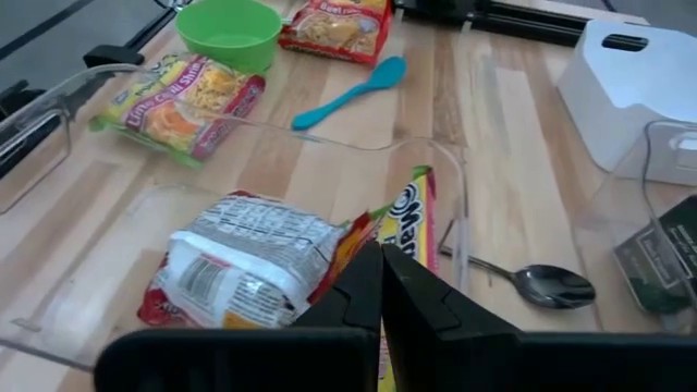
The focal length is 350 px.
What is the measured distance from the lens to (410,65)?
47.6cm

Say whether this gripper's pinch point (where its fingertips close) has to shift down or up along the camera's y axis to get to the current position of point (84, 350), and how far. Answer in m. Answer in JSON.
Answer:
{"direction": "down", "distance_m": 0.079}

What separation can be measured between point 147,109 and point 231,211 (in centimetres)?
14.4

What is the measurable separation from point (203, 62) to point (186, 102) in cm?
6.3

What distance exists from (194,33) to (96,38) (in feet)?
6.760

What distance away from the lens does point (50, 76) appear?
66.84 inches

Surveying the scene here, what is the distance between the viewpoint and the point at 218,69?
1.149 ft

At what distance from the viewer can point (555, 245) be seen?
12.44 inches

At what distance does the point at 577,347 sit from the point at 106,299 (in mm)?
288

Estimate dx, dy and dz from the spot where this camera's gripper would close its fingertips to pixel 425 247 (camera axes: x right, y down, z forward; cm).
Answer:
(2.8, 0.7, 6.6)

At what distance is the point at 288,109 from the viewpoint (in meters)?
0.391

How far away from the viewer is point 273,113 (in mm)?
384

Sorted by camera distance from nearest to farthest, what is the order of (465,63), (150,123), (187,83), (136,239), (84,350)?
(84,350) → (136,239) → (150,123) → (187,83) → (465,63)

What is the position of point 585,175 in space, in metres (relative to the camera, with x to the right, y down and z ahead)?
(0.255, -0.023, 0.378)

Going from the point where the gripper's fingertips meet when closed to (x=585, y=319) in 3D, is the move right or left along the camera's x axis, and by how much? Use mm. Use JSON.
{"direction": "right", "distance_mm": 174}

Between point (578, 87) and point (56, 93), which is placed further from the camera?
point (578, 87)

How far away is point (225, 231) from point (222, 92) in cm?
16.5

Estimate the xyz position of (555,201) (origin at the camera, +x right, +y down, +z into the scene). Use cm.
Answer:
(20.6, 0.5, 34.9)

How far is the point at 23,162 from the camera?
30.7 cm

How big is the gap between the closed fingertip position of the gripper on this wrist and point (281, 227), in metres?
0.121

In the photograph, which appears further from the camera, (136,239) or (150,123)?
(150,123)

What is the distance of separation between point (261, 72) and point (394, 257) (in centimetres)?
38.7

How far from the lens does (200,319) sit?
7.77 inches

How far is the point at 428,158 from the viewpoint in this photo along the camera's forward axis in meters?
0.367

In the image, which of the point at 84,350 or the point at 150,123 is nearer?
the point at 84,350

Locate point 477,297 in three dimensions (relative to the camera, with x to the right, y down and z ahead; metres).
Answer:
(0.101, 0.079, 0.276)

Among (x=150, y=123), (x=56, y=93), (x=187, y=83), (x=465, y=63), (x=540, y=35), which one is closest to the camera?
(x=150, y=123)
